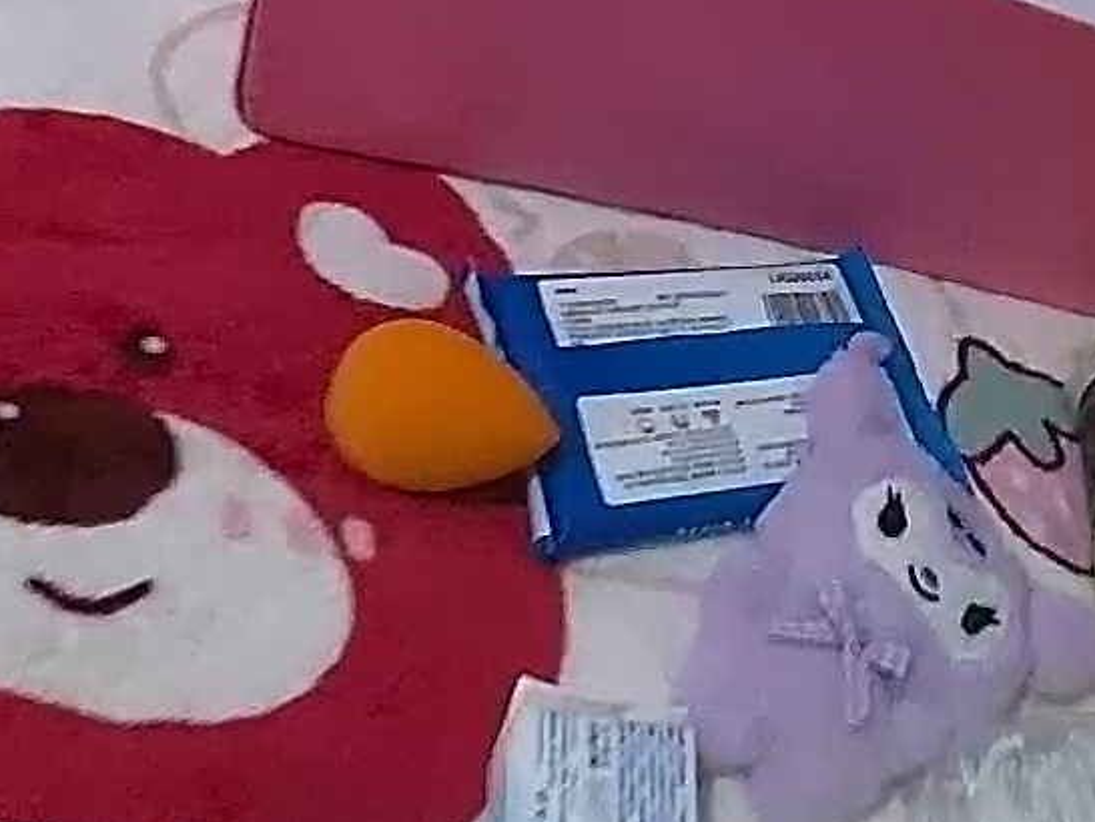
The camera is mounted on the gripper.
### After rotating the frame by 180°, which direction from the purple plush, left or right, would you look to find the orange sponge?
right

### If the orange sponge drifted to the right in the image and the purple plush didn't move, would the two get closer horizontally?
yes

### On a crowded shelf, which would be easier to squeeze into a gap, the open pink box at <722, 113> or the orange sponge?
the orange sponge

### Swinging the camera to the left, is the open pink box at <722, 113> lost from view earlier or later than the middle of the current shot?
earlier

### If someone assumed the open pink box at <722, 113> was exactly as large as the orange sponge, would they underestimate or overestimate the size of the open pink box at <722, 113>?
underestimate

